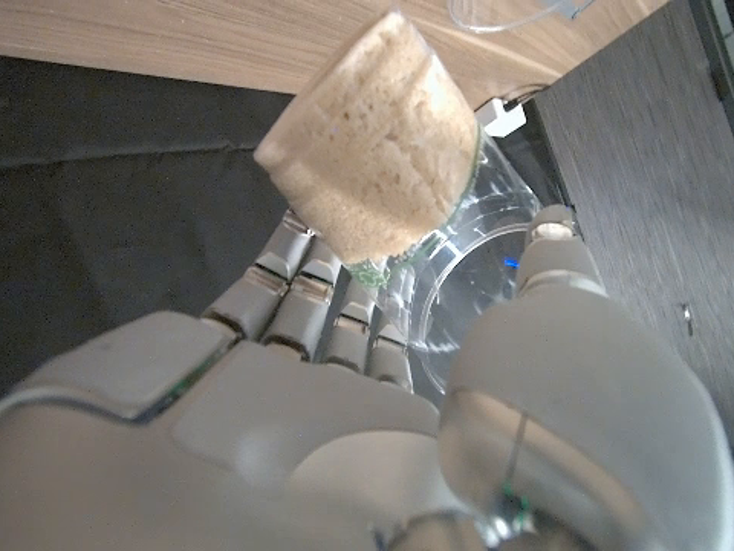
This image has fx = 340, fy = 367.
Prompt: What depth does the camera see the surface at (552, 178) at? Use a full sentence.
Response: Looking through the camera, the surface at (552, 178) is about 38.5 inches away.

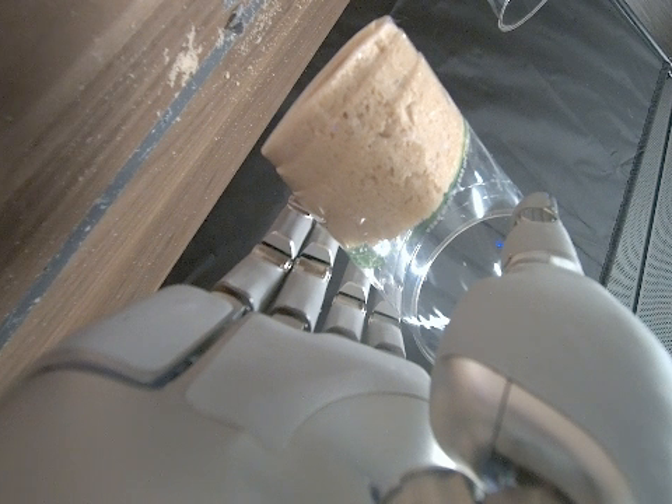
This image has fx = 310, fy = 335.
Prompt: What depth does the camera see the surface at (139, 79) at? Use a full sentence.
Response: Looking through the camera, the surface at (139, 79) is about 7.1 inches away.

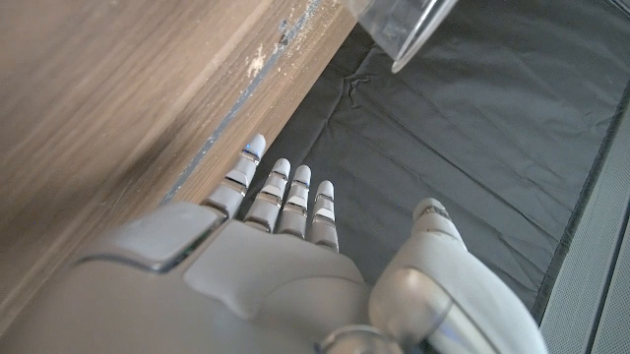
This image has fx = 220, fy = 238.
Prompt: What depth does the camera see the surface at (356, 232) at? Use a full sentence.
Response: Looking through the camera, the surface at (356, 232) is about 22.1 inches away.

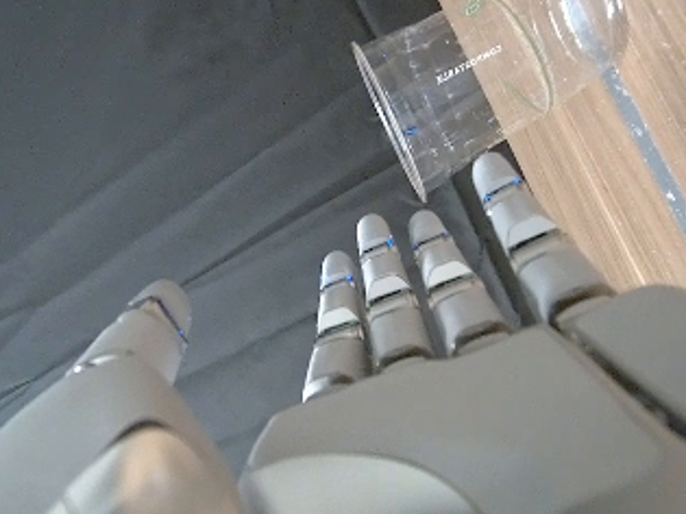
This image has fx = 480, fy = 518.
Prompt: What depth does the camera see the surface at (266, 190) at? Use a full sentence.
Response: Looking through the camera, the surface at (266, 190) is about 23.5 inches away.

